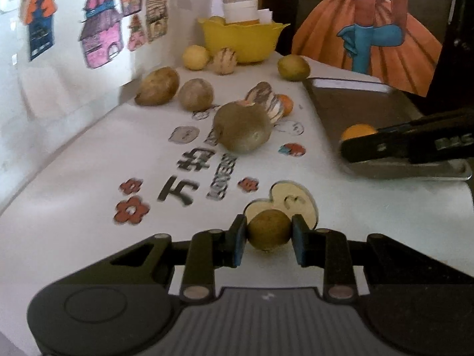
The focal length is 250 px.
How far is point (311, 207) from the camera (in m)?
0.209
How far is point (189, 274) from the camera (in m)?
0.069
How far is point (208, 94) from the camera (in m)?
0.323
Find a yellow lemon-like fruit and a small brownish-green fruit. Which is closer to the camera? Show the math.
Yellow lemon-like fruit: pixel (195, 56), depth ~ 46.2 cm
Small brownish-green fruit: pixel (269, 229), depth ~ 13.0 cm
Compare the depths: 13.0 < 46.2
Closer: small brownish-green fruit
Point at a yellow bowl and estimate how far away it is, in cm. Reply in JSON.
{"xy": [254, 42], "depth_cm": 49.7}
